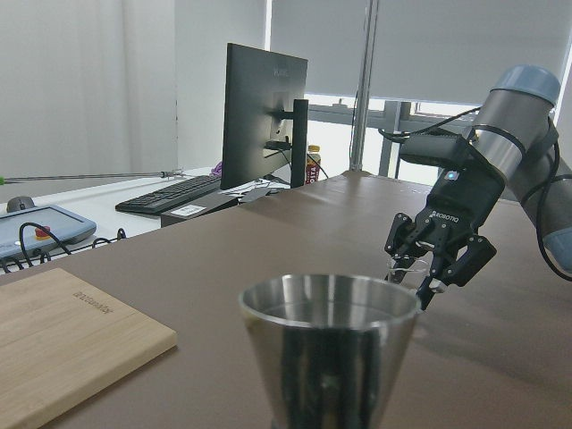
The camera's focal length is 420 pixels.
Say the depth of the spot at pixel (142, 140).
254.3 centimetres.

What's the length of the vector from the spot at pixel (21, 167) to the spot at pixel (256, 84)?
204.2 centimetres.

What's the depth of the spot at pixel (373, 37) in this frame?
128.1 centimetres.

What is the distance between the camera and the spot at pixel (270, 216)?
89.4 centimetres.

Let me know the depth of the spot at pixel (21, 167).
241.3 centimetres.

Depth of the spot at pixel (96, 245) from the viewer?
80.5 centimetres.

